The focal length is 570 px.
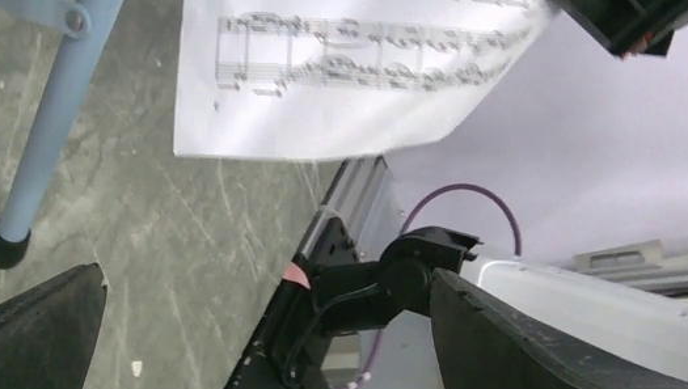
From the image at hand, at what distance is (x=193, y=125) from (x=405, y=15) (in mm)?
107

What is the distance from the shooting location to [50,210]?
30.3 centimetres

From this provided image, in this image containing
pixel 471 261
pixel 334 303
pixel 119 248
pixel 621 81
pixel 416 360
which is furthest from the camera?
pixel 416 360

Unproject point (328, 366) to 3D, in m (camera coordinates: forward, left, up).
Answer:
(0.537, 0.016, -0.164)

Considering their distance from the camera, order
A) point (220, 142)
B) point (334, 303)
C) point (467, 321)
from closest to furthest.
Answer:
point (467, 321)
point (220, 142)
point (334, 303)

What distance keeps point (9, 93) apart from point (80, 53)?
0.484ft

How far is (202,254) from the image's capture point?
0.41 m

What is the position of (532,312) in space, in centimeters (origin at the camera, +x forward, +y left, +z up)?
(43.3, -13.9, -8.8)

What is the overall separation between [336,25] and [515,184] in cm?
55.2

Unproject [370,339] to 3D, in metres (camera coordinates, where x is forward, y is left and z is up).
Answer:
(0.637, -0.028, -0.164)

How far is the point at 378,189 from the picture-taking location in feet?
2.47

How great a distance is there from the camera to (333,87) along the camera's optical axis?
25.5 centimetres

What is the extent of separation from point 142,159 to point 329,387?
29.1 centimetres

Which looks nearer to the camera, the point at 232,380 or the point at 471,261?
the point at 232,380

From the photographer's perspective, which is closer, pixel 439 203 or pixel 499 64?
pixel 499 64

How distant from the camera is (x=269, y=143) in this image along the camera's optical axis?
0.825 ft

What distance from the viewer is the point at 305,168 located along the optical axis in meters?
0.59

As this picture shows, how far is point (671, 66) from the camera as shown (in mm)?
631

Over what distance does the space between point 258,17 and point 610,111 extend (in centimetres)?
54.4

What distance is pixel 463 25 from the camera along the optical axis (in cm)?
26.7

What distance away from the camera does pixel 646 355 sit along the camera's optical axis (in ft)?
1.34

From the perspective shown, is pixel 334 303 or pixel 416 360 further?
pixel 416 360

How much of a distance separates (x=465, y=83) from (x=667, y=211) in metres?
0.56
